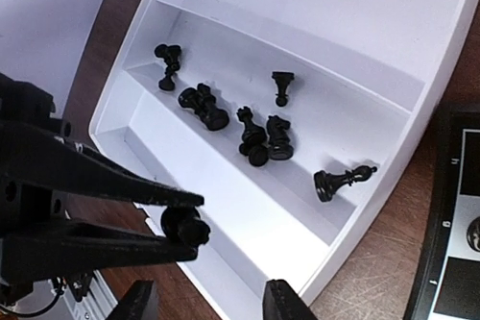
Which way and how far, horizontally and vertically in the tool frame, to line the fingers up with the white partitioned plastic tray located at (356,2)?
Right by 10.1 cm, up by 8.4 cm
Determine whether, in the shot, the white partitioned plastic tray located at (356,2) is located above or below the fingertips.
Above
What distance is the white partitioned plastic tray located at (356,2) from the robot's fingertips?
About 19.7 cm
